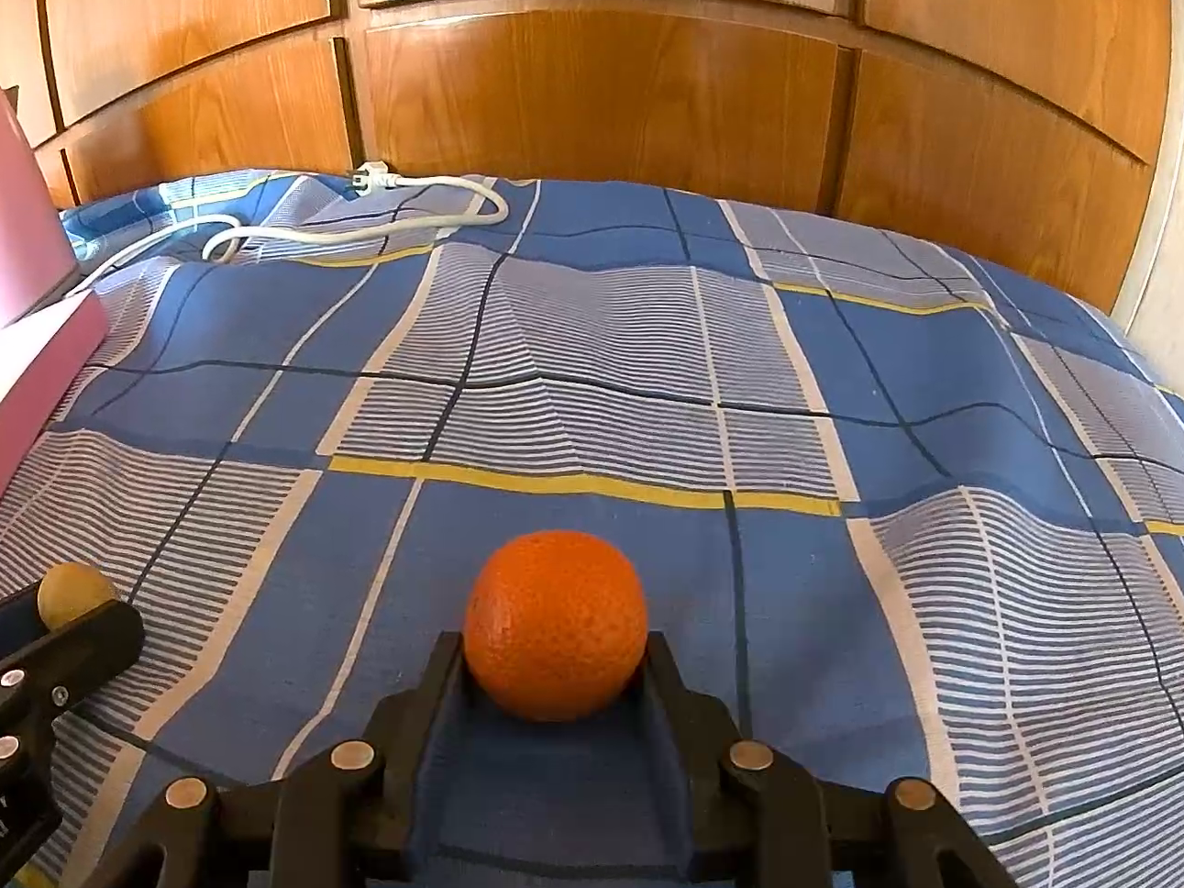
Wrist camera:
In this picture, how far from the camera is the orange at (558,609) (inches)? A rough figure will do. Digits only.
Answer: 4
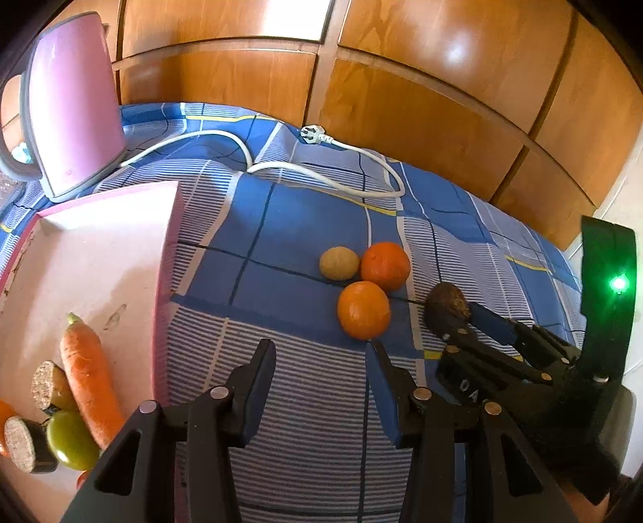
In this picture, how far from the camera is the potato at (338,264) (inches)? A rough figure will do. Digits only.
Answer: 7
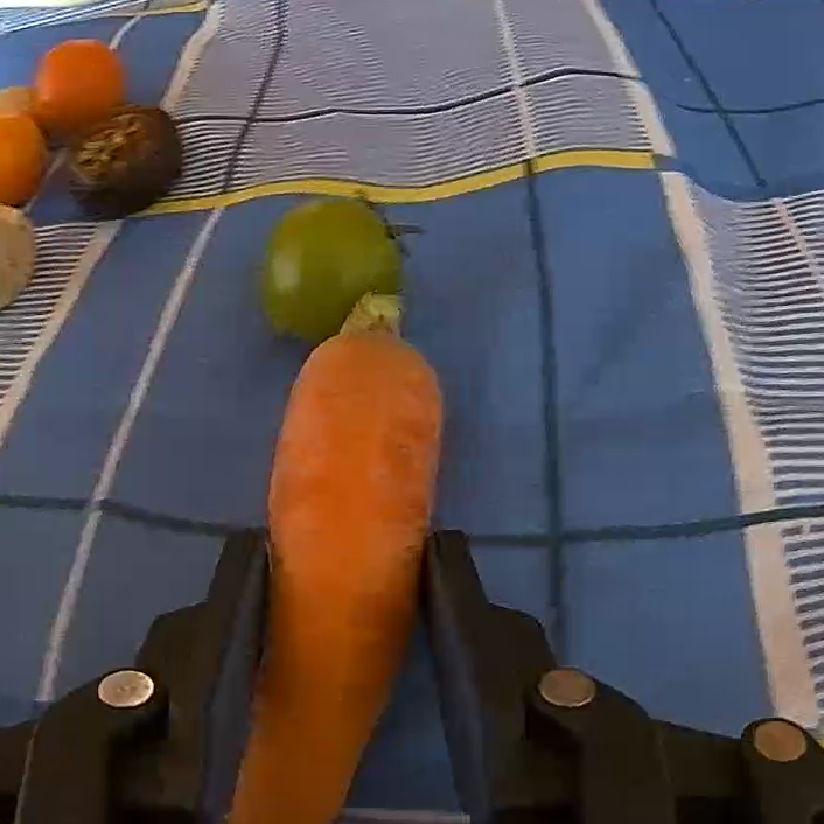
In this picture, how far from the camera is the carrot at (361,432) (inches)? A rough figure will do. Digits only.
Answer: 5
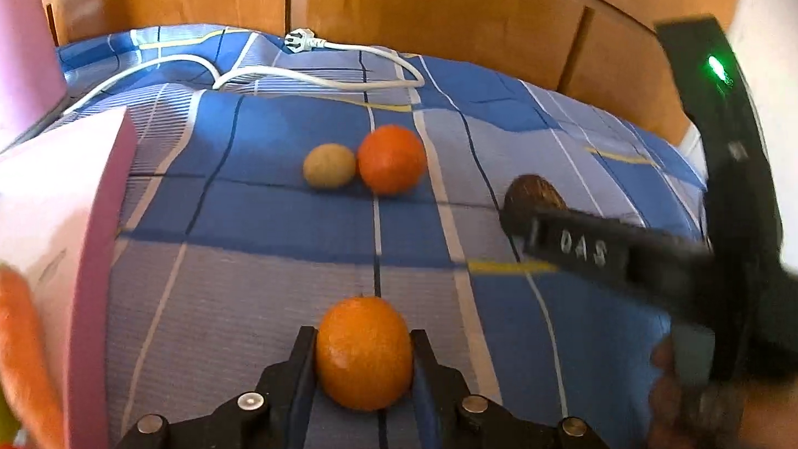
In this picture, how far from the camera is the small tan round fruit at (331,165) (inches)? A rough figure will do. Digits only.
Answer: 7
